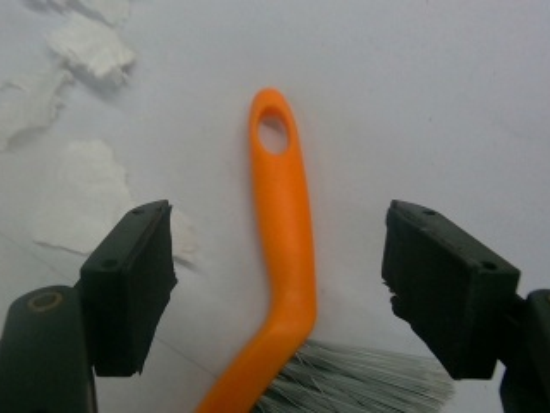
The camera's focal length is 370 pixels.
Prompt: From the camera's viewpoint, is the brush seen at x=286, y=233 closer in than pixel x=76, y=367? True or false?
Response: false

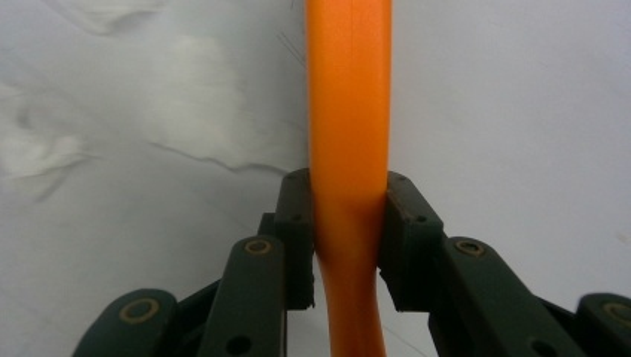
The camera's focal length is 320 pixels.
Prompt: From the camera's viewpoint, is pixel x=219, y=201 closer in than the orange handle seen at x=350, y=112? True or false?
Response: false

